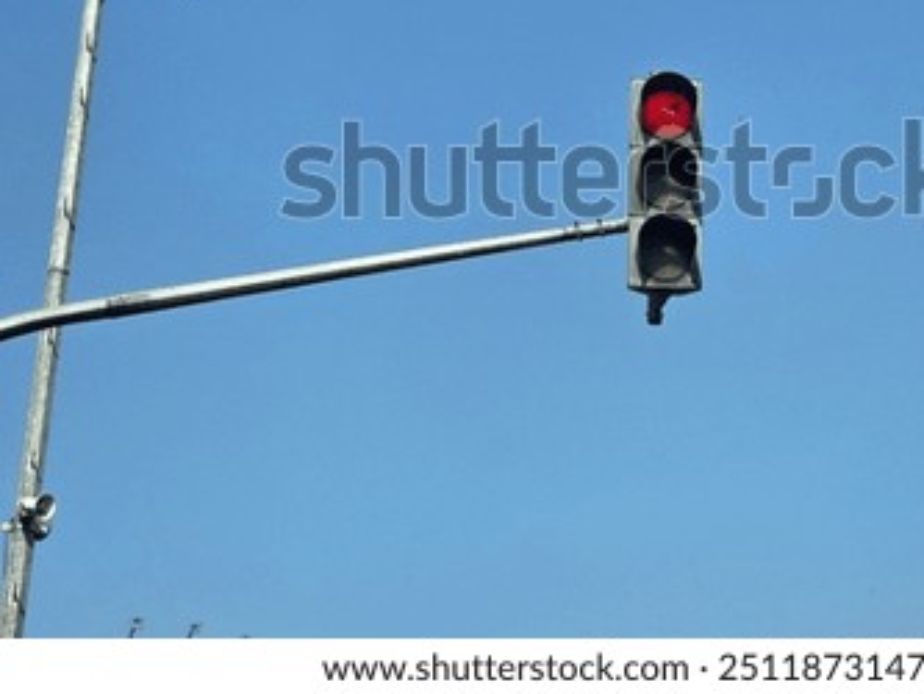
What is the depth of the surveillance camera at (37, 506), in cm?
1002.3
